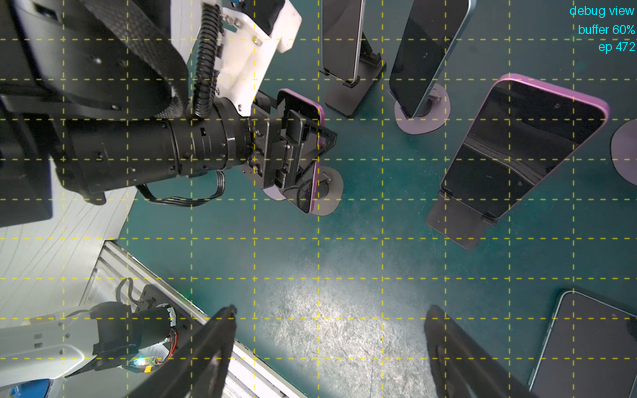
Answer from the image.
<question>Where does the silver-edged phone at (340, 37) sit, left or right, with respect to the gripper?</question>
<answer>Right, no doubt.</answer>
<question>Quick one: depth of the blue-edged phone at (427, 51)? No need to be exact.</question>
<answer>Its depth is about 25 cm.</answer>
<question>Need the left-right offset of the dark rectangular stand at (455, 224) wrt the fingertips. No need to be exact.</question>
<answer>Around 18 cm to the right.</answer>
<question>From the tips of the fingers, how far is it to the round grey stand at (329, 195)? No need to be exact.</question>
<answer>Something like 30 cm.</answer>
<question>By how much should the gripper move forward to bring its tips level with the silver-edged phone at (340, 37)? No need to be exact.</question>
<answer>The silver-edged phone at (340, 37): 32 cm.</answer>
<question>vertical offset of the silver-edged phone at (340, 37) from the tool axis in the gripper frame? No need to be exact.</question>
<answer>Offset is 13 cm up.</answer>
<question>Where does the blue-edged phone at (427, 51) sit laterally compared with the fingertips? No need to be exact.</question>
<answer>11 cm to the right or so.</answer>
